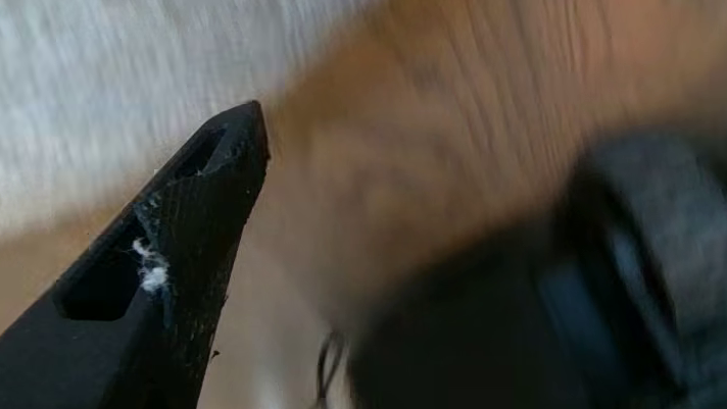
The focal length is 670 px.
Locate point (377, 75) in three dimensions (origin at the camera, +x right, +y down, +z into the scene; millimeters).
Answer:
(7, -59, 302)

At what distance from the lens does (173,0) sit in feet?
0.664

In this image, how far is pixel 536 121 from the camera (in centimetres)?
39.6

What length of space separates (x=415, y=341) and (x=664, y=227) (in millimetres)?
195

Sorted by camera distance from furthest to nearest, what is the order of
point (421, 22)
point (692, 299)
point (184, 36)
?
point (692, 299) → point (421, 22) → point (184, 36)

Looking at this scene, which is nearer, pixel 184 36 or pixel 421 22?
pixel 184 36

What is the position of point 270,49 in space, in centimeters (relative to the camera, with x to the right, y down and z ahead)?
(-3.2, -5.5, 23.5)

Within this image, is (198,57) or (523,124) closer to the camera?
(198,57)

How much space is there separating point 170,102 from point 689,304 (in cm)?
28.3

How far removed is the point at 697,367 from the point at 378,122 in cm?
21.4

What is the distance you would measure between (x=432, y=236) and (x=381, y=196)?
3.59 inches

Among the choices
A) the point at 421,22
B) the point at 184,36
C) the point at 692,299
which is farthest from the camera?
the point at 692,299

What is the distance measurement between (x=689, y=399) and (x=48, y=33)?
32.9cm

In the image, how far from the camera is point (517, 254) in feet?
1.531

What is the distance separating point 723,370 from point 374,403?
0.235 m

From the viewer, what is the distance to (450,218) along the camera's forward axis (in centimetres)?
46.9

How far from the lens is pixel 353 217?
0.421 m

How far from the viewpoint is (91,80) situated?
21.9 centimetres

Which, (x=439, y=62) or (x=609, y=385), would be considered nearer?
(x=439, y=62)

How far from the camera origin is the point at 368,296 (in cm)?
53.8

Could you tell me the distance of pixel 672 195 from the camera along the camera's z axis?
0.356m

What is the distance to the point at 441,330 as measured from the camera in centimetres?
46.3

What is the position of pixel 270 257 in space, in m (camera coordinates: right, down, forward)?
(-0.057, 0.033, 0.434)
